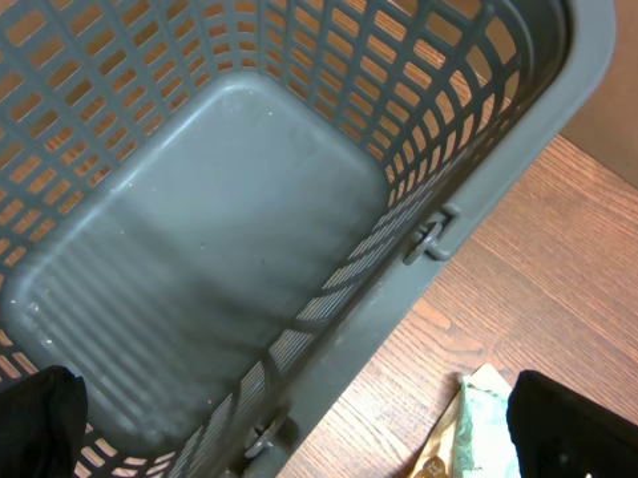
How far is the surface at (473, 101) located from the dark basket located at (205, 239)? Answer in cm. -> 27.5 cm
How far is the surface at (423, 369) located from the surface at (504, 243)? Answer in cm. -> 16.2 cm
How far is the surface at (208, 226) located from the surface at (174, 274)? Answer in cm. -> 5.8 cm
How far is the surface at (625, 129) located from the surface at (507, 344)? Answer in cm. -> 25.1 cm
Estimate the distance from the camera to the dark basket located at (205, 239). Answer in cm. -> 43.1 cm
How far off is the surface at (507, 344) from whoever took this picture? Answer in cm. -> 44.8 cm
